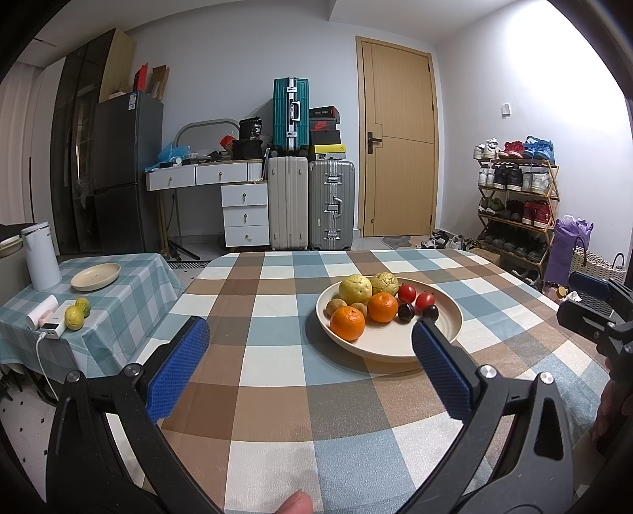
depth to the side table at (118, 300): 0.49 meters.
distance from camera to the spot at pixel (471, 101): 1.70 meters.
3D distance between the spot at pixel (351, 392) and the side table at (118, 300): 0.63 meters.
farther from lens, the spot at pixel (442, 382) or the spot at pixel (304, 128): The spot at pixel (304, 128).
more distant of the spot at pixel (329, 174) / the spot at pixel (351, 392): The spot at pixel (329, 174).
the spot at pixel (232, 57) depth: 1.76 meters.
